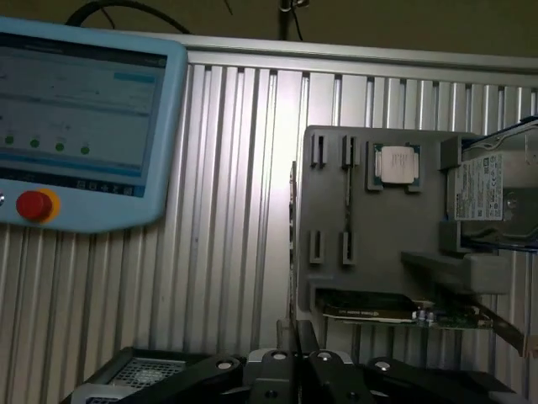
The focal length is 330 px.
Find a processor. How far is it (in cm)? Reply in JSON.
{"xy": [398, 164], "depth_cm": 37.5}
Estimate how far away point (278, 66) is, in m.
0.404
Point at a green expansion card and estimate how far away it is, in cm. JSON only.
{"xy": [390, 309], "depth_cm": 30.9}
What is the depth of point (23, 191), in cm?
35.5
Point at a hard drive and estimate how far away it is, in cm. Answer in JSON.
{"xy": [493, 193], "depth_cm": 29.8}
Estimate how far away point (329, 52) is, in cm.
40.3
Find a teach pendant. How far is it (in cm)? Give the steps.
Location: (80, 125)
Edge pixels: (72, 230), (95, 30)
Size in the image = √((95 − 72)² + (230 − 30)²) = 201 px
Real size ≈ 22.8 cm
Depth = focal length × real size / size in the image = 330 × 22.8 / 201 = 37.4 cm
